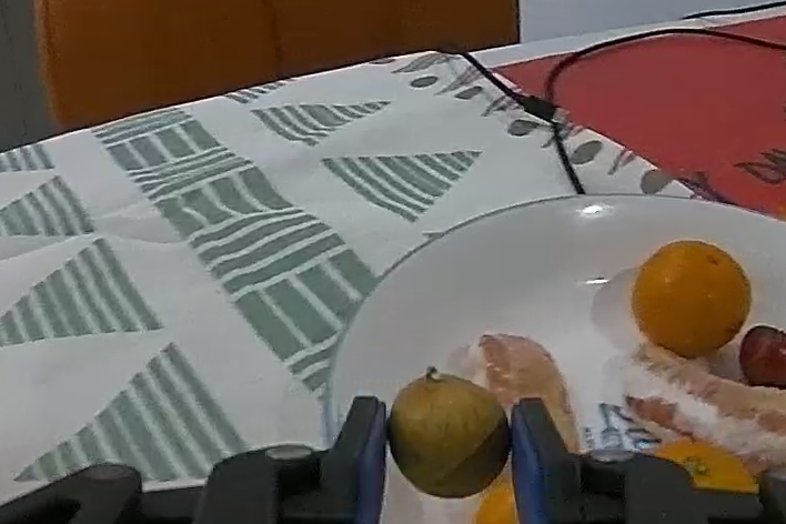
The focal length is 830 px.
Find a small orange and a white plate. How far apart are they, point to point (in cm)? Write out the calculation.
Small orange: pixel (693, 294), depth ≈ 26.9 cm
White plate: pixel (538, 269), depth ≈ 29.6 cm
Difference across the image ≈ 5.1 cm
Depth difference = 29.6 − 26.9 = 2.7 cm
Straight-line distance = √(difference across the image² + depth difference²) = √(5.1² + 2.7²) = 5.8 cm
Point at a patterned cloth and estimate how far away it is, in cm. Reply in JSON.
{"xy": [143, 289], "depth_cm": 31.5}
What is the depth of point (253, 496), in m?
0.089
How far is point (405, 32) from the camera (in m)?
0.809
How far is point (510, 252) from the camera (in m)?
0.293
